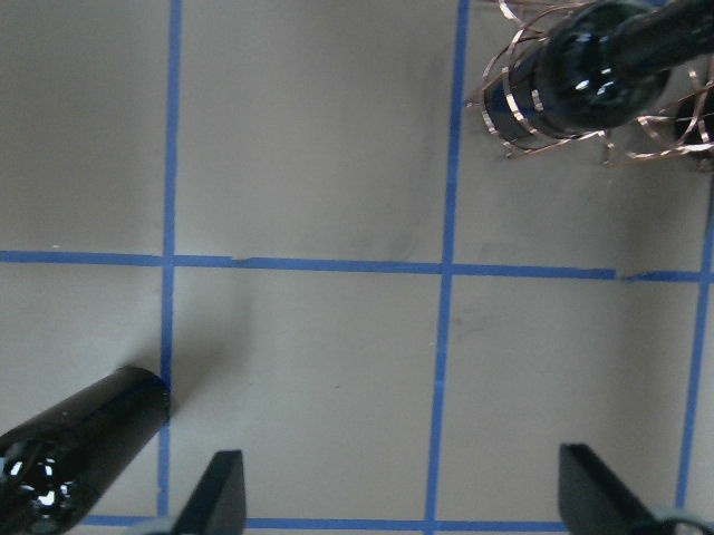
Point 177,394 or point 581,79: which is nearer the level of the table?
point 177,394

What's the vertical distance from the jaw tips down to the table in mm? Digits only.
300

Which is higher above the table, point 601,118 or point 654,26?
point 654,26

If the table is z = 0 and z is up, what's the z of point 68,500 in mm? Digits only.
163

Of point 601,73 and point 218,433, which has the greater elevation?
point 601,73

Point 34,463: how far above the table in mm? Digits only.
163

